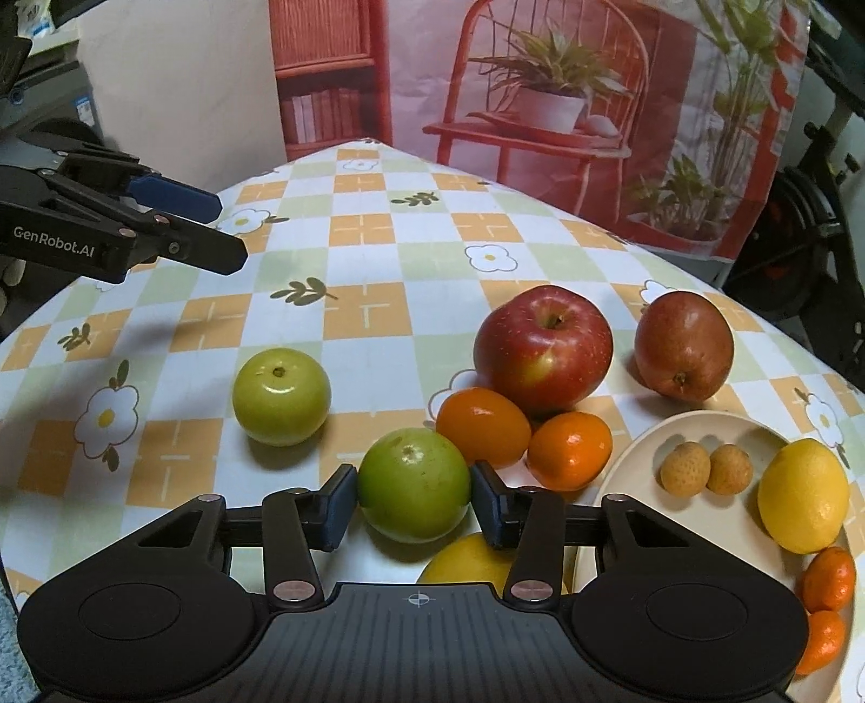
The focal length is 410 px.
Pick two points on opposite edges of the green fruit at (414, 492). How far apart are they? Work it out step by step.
Real span ≈ 4.1 cm
Edge pixels: (414, 428), (414, 544)
Span in pixels = 544 − 428 = 116 px
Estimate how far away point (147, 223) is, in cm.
12.1
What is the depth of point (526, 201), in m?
0.379
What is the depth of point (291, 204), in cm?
36.7
